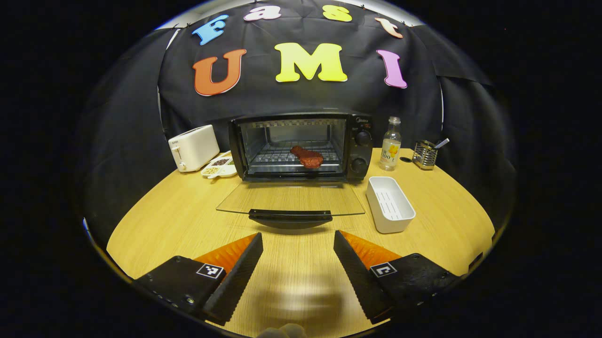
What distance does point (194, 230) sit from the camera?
0.745 ft

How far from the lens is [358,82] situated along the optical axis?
21.46 inches

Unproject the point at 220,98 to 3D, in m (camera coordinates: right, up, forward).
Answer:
(-0.367, 0.389, 0.552)

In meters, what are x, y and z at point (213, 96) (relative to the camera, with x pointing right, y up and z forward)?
(-0.407, 0.411, 0.539)

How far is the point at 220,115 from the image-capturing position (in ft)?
1.93

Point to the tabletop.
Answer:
[164,225]

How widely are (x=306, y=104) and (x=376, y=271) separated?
0.67 metres

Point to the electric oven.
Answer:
(301, 145)

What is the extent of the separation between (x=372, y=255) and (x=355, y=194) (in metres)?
0.25

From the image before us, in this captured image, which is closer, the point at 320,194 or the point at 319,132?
the point at 320,194

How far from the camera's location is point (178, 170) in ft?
1.59

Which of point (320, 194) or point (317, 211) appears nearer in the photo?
point (317, 211)

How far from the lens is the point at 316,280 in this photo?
0.15 meters

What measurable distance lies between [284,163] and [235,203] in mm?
164

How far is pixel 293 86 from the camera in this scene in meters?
0.56

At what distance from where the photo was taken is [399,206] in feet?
0.81

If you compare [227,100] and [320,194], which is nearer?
[320,194]

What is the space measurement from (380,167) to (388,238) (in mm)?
289

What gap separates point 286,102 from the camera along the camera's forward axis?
1.944 ft
